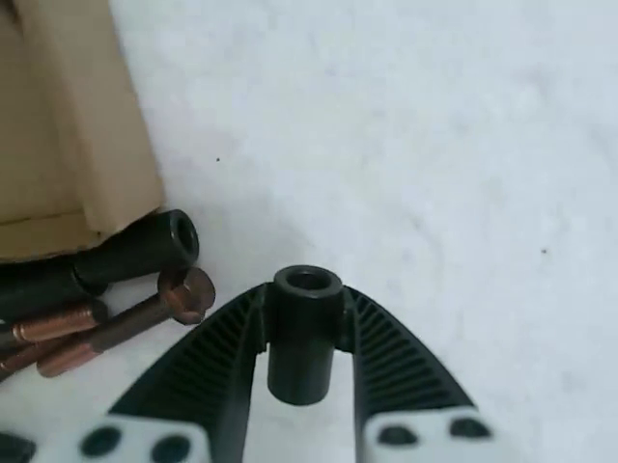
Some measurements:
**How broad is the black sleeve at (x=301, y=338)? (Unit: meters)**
About 0.020 m.

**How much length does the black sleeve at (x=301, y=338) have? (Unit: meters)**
About 0.040 m.

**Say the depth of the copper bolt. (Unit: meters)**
About 0.136 m.

